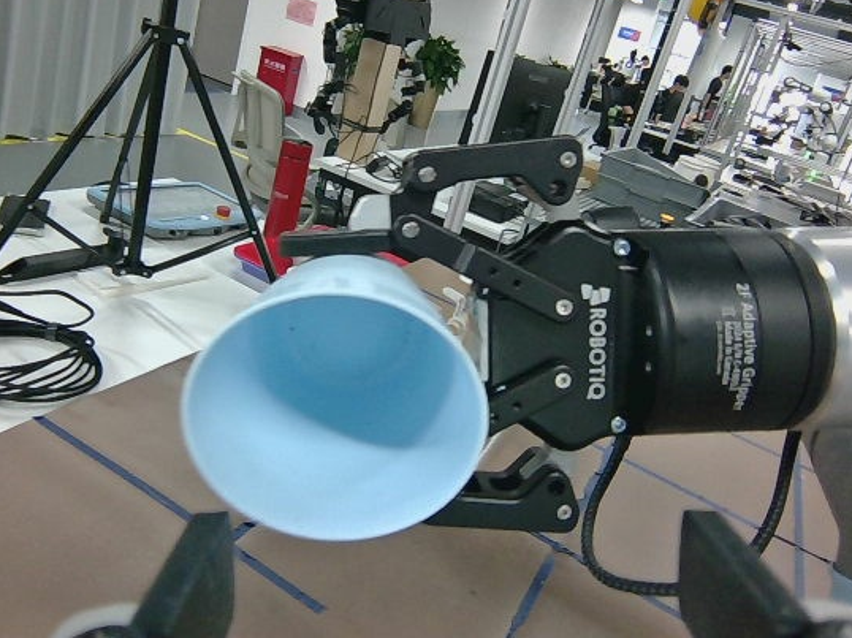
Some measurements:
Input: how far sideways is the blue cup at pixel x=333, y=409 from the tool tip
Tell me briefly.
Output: I'd say 3.9cm to the left.
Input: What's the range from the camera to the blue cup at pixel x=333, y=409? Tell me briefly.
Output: 26.1cm.
